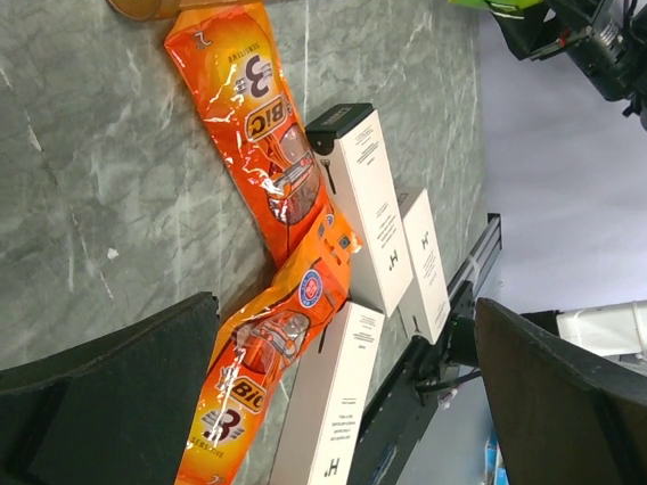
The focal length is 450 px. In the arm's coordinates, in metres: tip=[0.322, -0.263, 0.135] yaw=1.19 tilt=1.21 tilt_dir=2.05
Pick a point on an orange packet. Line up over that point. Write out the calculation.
Orange packet: pixel (223, 52)
Going straight down, the gripper lands at: (128, 275)
Gap right in the image ≈ 0.040 m
Gap up in the image ≈ 0.111 m
Image right, in the arm's axes = (cos(yaw), sin(yaw)) = (cos(1.19), sin(1.19)) = (0.372, 0.928)
Image up, in the arm's axes = (-sin(yaw), cos(yaw)) = (-0.928, 0.372)
Move = gap right · image right + gap up · image up = 0.040 · (0.372, 0.928) + 0.111 · (-0.928, 0.372) = (-0.088, 0.078) m
New position = tip + move = (0.322, -0.263) + (-0.088, 0.078) = (0.234, -0.185) m
Length of the move = √((-0.088)² + 0.078²) = 0.118 m
Lined up already (within 0.02 m)? 0.118 ≥ 0.02, so no
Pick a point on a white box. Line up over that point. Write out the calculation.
White box: pixel (312, 465)
Going straight down, the gripper lands at: (128, 275)
Gap right in the image ≈ 0.111 m
Gap up in the image ≈ -0.144 m
Image right, in the arm's axes = (cos(yaw), sin(yaw)) = (cos(1.19), sin(1.19)) = (0.372, 0.928)
Image up, in the arm's axes = (-sin(yaw), cos(yaw)) = (-0.928, 0.372)
Move = gap right · image right + gap up · image up = 0.111 · (0.372, 0.928) + (-0.144) · (-0.928, 0.372) = (0.175, 0.049) m
New position = tip + move = (0.322, -0.263) + (0.175, 0.049) = (0.497, -0.214) m
Length of the move = √(0.175² + 0.049²) = 0.182 m
Lined up already (within 0.02 m)? 0.182 ≥ 0.02, so no
